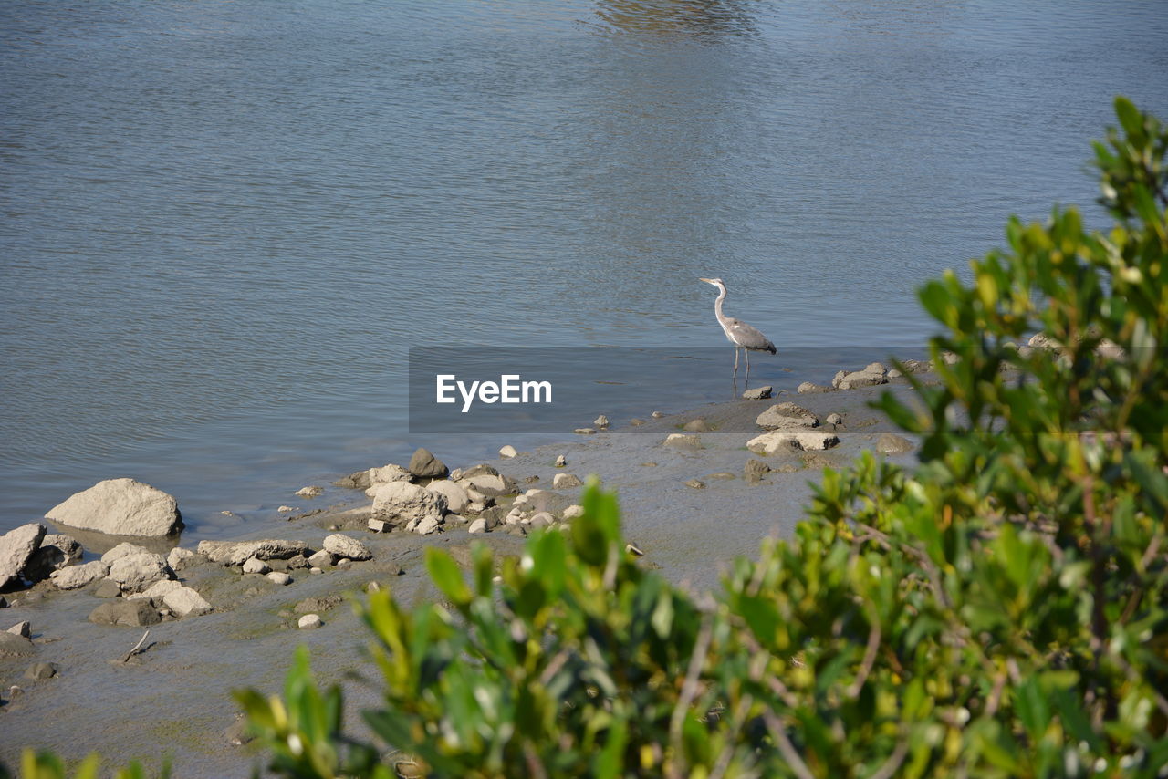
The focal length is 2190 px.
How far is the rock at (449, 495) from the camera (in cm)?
1696.9
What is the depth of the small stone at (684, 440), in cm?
2051.6
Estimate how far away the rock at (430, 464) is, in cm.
1918.7
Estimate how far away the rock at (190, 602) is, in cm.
1350.8
